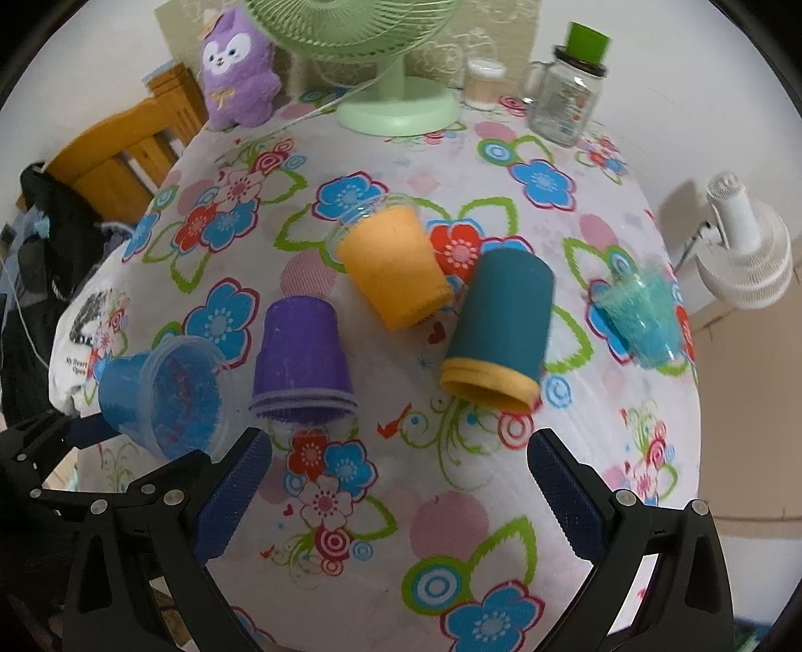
The purple cup measures 5.7 cm across.
The distance between the lens and the purple cup is 16.3 cm.
